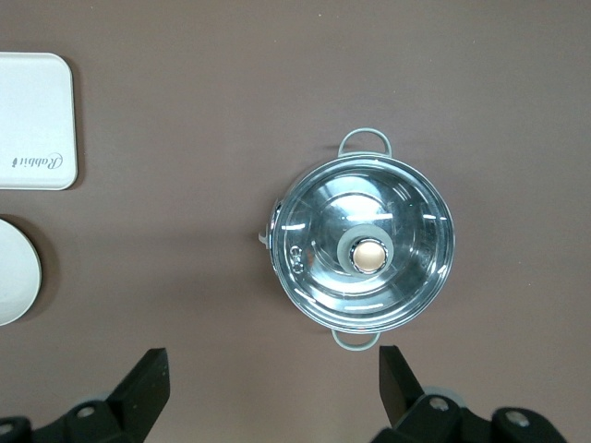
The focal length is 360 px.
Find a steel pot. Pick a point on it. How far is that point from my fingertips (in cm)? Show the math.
Where the fingertips would meet: at (274, 353), depth ~ 16.4 cm
Steel pot: at (360, 240), depth ~ 42.3 cm
Forward = object depth - fingertip depth = 42.3 - 16.4 = 25.9 cm
Right of the fingertips ~ 8.5 cm
Down from the fingertips ~ -3.9 cm
Straight-line distance = sqrt(forward**2 + right**2 + down**2) = sqrt(25.9**2 + 8.5**2 + (-3.9)**2) = 27.5 cm
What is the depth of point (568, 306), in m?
0.606
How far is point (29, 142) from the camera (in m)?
0.597
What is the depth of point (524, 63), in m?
0.560
